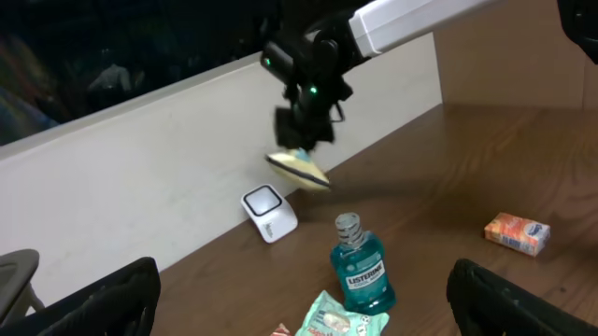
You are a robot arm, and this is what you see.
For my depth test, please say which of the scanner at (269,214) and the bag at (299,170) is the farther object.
The scanner.
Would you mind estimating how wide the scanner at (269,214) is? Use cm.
About 9 centimeters.
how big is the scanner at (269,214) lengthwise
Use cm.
About 13 centimeters.
